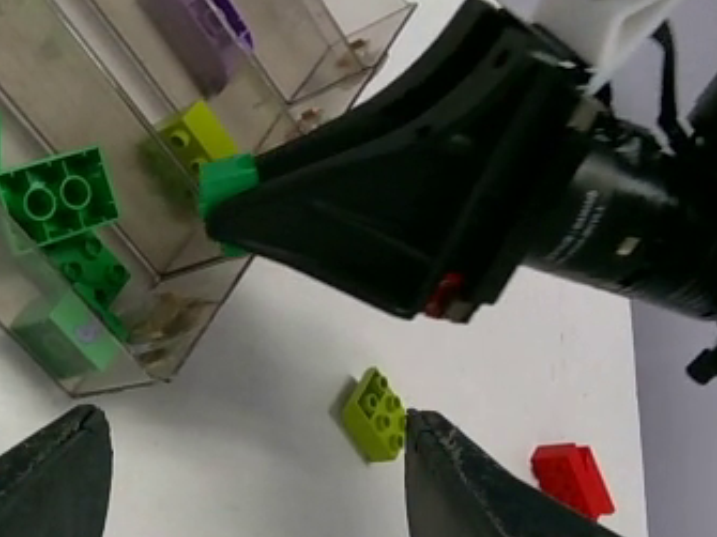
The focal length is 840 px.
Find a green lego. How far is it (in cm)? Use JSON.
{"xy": [375, 416], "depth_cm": 48.9}
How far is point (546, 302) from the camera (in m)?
0.73
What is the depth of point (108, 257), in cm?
37.4
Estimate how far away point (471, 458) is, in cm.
11.7
